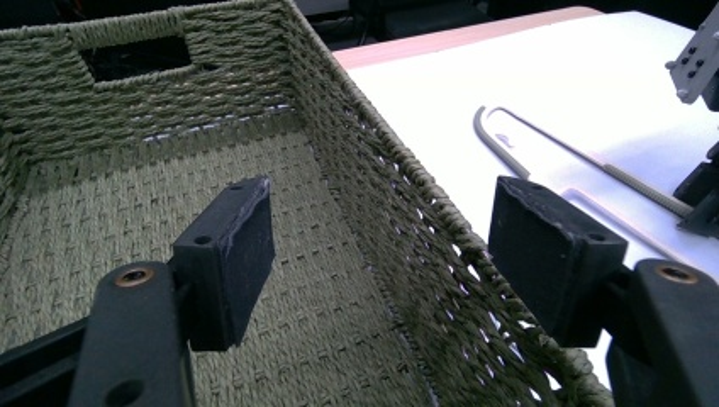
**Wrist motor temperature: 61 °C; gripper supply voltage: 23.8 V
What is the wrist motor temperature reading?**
61 °C

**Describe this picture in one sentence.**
A robot gripper's two dark fingers straddle the side of an empty woven olive-green basket, with a white tabletop and a thin bent grey object to the right.

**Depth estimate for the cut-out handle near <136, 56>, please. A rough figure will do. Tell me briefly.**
The cut-out handle near <136, 56> has a depth from the camera of 131 cm.

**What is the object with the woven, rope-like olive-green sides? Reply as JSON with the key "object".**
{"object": "basket"}

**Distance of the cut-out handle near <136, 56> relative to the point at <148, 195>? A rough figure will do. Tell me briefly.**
As the crow flies, the point at <148, 195> to the cut-out handle near <136, 56> is 129 cm.

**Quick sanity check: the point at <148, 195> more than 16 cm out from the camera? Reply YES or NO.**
YES

